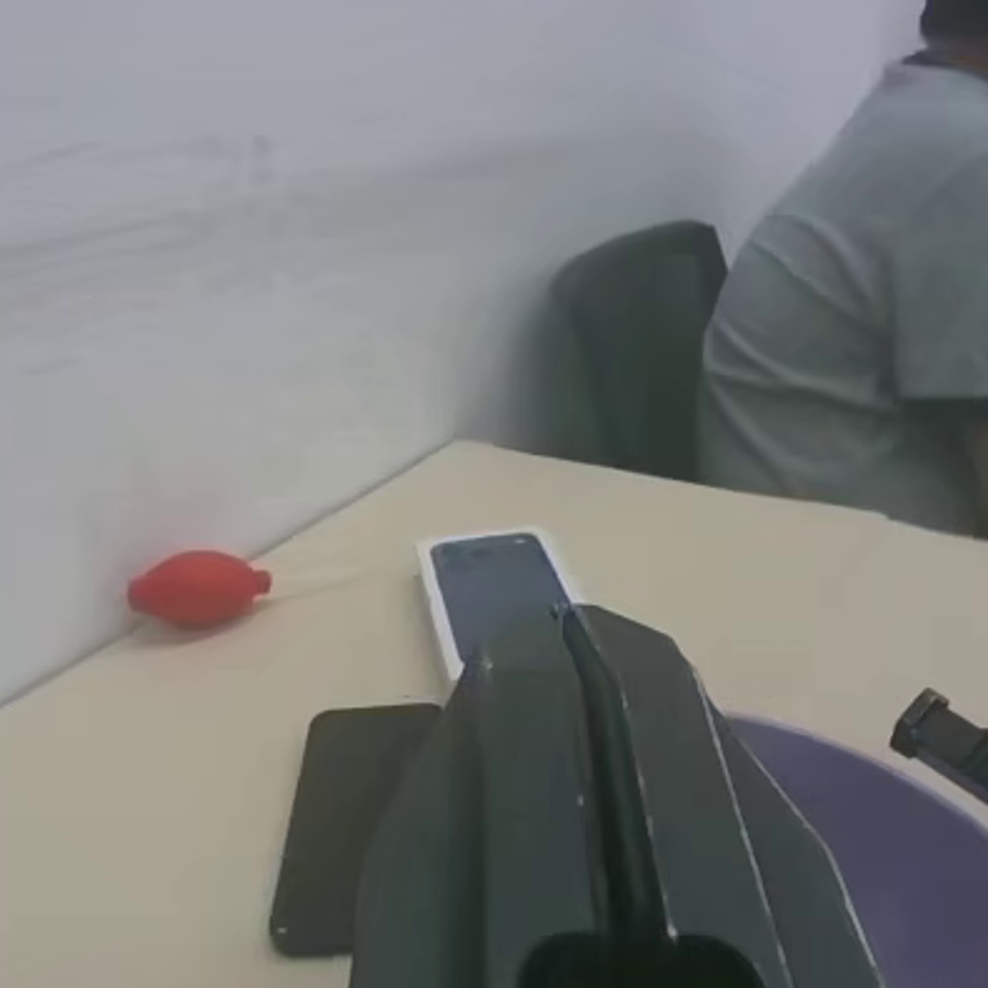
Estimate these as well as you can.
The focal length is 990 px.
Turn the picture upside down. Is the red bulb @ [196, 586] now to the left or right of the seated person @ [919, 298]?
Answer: right
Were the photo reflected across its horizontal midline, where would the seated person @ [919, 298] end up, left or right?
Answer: right
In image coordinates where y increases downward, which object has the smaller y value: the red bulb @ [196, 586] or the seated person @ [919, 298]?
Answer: the seated person
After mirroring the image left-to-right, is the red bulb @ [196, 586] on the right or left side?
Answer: right
